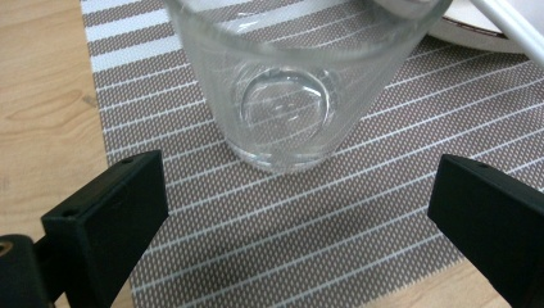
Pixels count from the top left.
Measured in 3D, the distance from the spot at pixel 516,16 to the spot at pixel 178,247 is 18cm.
Measured in 3D, the distance from the spot at pixel 135,63 to the grey striped placemat at 307,225 is 13cm.
The range from the camera to the spot at pixel 522,263 is 6cm.
